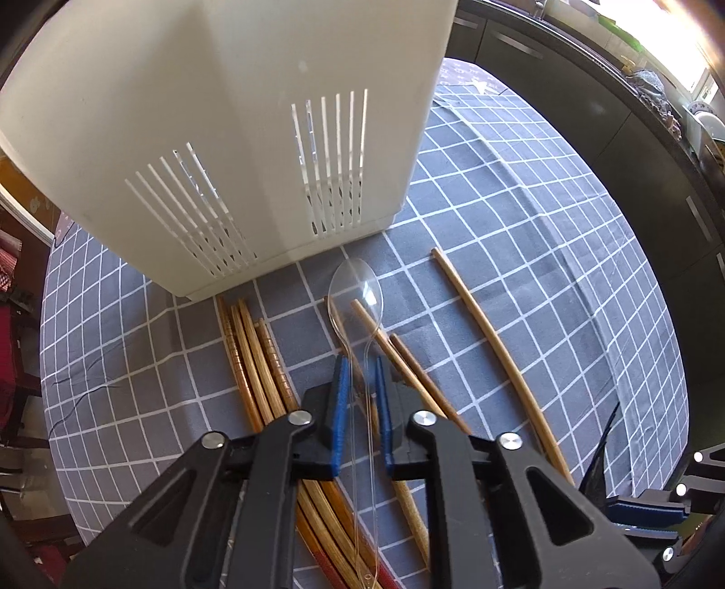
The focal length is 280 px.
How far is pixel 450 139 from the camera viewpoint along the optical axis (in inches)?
7.69

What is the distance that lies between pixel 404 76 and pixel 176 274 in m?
0.12

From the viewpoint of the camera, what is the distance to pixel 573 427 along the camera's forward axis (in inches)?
4.78

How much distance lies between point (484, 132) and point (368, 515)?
29.7 cm

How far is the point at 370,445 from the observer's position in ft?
0.40

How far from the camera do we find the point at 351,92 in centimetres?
6.5

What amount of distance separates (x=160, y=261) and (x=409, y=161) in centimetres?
11.4

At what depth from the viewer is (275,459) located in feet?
0.20

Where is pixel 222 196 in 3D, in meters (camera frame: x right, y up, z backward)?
(-0.047, 0.034, -0.083)

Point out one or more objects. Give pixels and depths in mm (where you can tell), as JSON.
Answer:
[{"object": "white caddy", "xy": [227, 136], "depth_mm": 62}, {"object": "clear spoon", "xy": [356, 299]}, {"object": "chopsticks", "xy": [254, 363], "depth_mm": 132}]

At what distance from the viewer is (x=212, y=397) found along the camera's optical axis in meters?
0.13

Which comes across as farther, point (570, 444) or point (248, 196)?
point (570, 444)

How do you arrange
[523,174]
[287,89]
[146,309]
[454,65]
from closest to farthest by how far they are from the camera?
[287,89] < [146,309] < [523,174] < [454,65]

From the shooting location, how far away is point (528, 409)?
0.409ft

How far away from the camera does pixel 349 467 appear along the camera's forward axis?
0.384 feet

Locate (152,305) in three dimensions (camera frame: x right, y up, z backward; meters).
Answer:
(-0.132, -0.006, -0.141)

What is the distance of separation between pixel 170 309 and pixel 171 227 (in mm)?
81

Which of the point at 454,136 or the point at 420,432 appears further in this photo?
the point at 454,136
